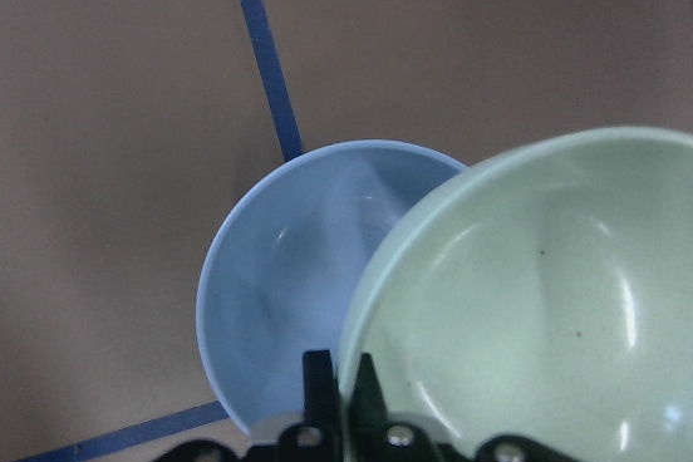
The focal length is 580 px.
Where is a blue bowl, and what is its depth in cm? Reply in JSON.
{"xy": [280, 291], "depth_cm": 27.6}
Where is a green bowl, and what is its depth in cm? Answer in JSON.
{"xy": [542, 291], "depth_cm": 19.2}
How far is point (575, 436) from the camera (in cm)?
19.1
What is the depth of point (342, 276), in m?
0.279
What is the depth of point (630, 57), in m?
0.278
